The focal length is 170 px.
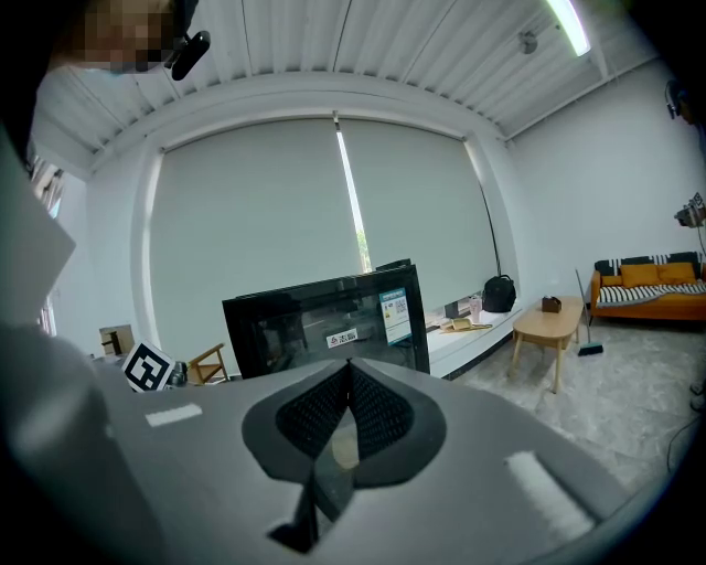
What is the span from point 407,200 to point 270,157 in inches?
47.49

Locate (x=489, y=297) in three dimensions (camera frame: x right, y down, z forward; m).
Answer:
(1.482, 0.195, 1.477)

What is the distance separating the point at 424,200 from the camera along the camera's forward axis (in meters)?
1.39

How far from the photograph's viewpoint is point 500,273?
1644mm

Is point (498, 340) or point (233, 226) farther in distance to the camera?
point (498, 340)

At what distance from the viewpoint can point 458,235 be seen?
4.853 ft

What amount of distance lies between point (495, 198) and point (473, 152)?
670 mm

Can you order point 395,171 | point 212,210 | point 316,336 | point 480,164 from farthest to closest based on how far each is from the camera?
point 480,164
point 395,171
point 212,210
point 316,336

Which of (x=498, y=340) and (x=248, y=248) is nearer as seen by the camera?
(x=248, y=248)

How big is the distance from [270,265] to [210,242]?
51.1 cm

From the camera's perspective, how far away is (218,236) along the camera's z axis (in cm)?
101.9

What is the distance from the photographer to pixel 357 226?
125.1 cm

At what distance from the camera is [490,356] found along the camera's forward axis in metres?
1.35

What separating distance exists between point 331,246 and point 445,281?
1.07 metres

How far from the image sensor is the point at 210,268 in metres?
1.00

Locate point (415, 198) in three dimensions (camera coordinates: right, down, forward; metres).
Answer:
(0.589, -0.732, 1.369)

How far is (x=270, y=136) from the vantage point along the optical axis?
109.5 centimetres

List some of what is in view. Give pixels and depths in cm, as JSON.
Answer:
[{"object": "fridge", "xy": [325, 321], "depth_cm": 29.8}]
